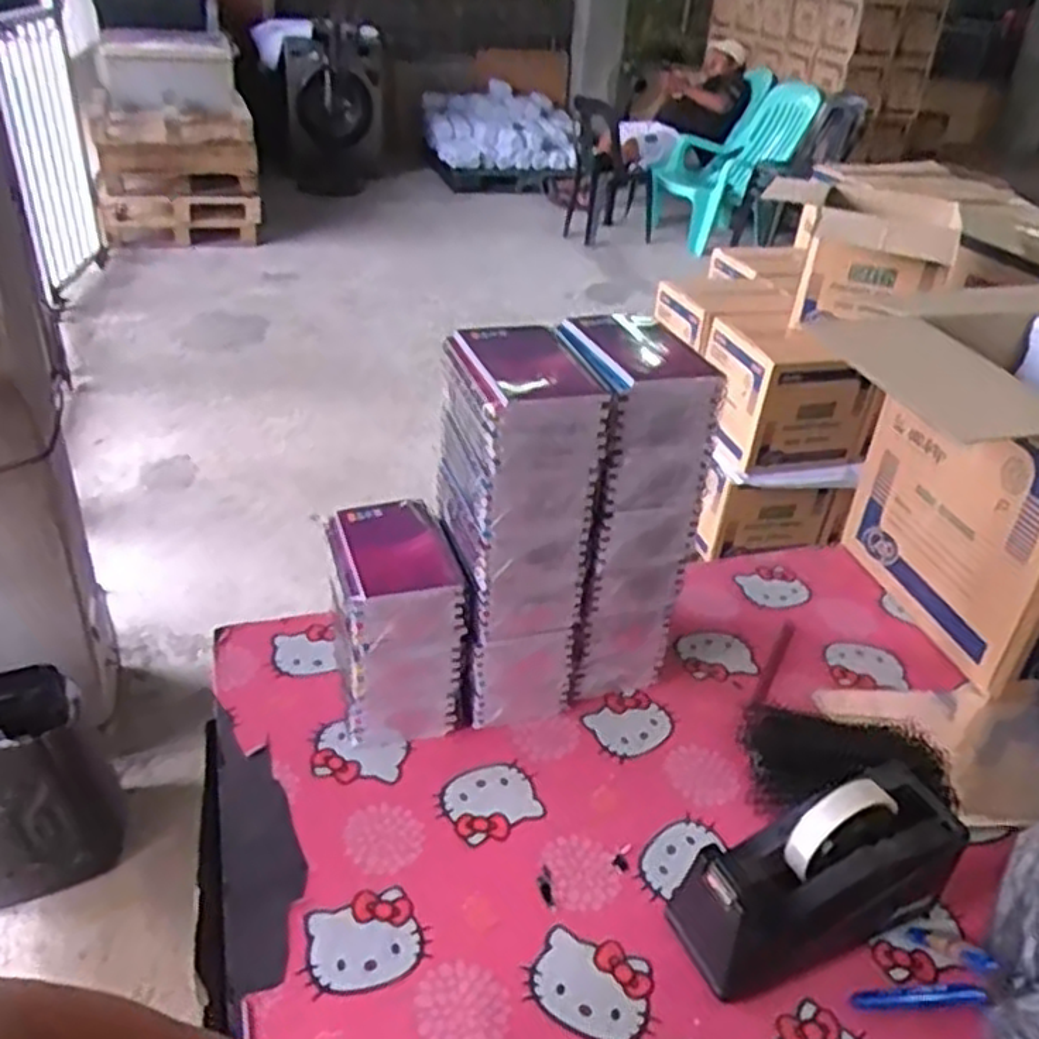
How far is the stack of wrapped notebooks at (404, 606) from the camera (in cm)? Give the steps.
Opposite edges: (390, 501), (412, 740)
Physical size ≈ 21.1 cm
Size in pixels = √((412 − 390)² + (740 − 501)²) = 240 px
Focal length ≈ 900 px
Distance from the camera = focal length × physical size / size in pixels = 900 × 21.1 / 240 = 79.1 cm
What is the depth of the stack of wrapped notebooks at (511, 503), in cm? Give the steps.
Opposite edges: (529, 325), (506, 723)
Physical size ≈ 34.5 cm
Size in pixels = √((529 − 506)² + (723 − 325)²) = 399 px
Distance from the camera = focal length × physical size / size in pixels = 900 × 34.5 / 399 = 77.8 cm
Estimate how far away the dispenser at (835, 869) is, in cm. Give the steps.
Opposite edges: (681, 945), (955, 815)
Physical size ≈ 22.0 cm
Size in pixels = √((955 − 681)² + (945 − 815)²) = 303 px
Distance from the camera = focal length × physical size / size in pixels = 900 × 22.0 / 303 = 65.3 cm
